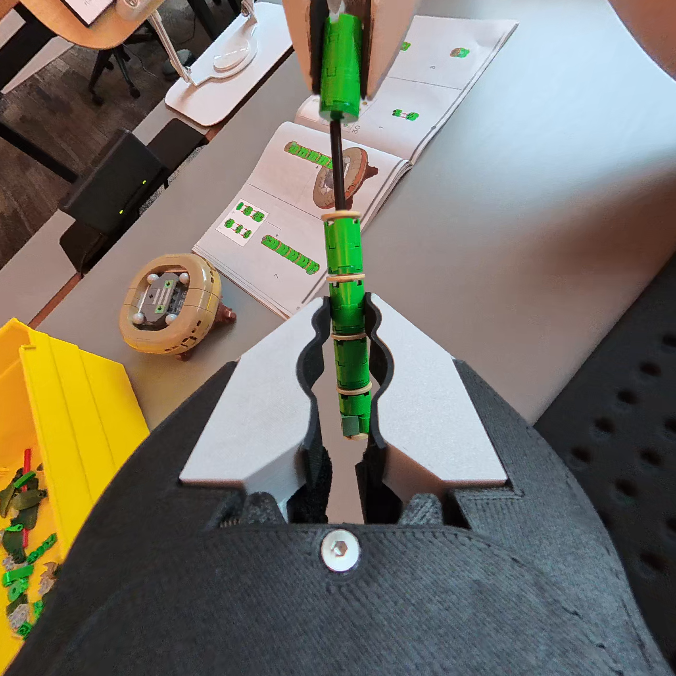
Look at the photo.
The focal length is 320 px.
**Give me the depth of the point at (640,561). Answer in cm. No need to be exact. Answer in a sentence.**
From the viewpoint of this photo, the point at (640,561) is 16 cm away.

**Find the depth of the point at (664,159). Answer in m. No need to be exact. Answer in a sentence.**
The point at (664,159) appears at a camera distance of 0.23 m.

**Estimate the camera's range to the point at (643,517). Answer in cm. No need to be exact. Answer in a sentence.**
Relative to the camera, the point at (643,517) sits at a depth of 16 cm.

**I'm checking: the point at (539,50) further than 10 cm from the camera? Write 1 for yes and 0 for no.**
1

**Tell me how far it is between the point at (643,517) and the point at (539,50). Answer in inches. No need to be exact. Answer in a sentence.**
The actual distance between the point at (643,517) and the point at (539,50) is close to 16 in.

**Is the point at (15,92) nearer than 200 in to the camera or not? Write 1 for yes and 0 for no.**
1

